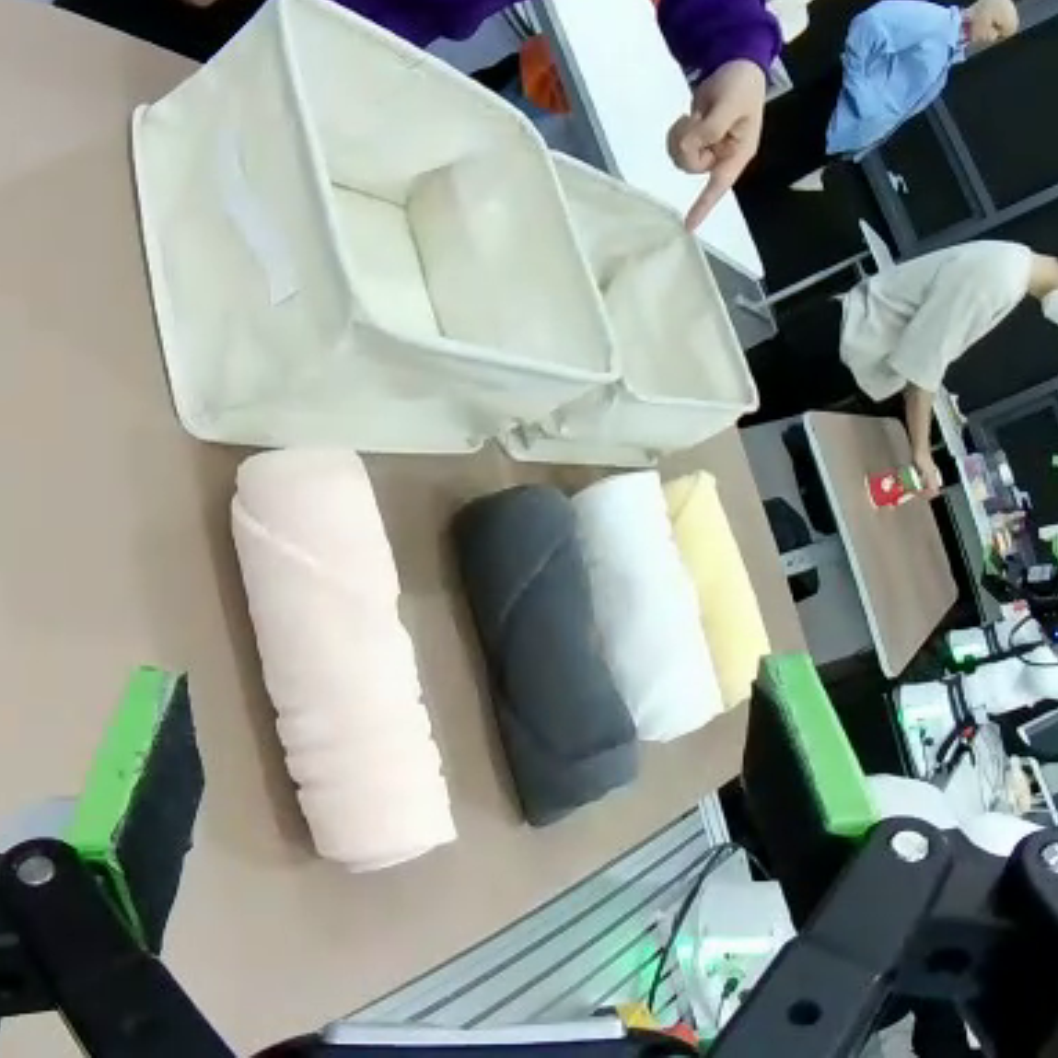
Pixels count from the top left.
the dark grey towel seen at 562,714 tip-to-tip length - 20.9 centimetres
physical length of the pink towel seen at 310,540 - 21.4 centimetres
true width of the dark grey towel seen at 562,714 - 6.9 centimetres
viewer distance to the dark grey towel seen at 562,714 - 60.5 centimetres
